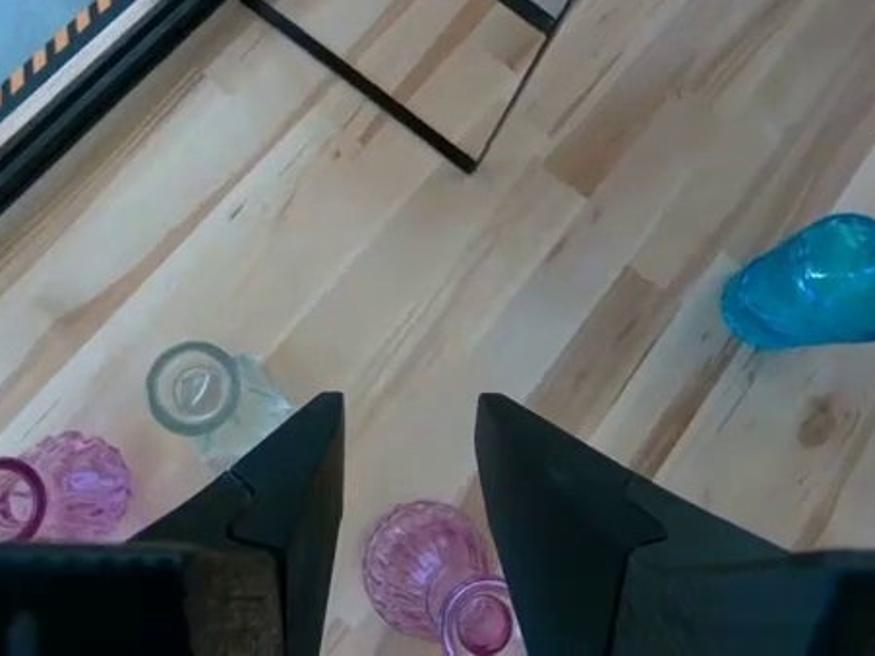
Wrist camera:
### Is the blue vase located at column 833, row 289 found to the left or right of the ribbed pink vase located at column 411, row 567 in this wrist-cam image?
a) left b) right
b

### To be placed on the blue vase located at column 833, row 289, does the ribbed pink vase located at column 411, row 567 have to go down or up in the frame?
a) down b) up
b

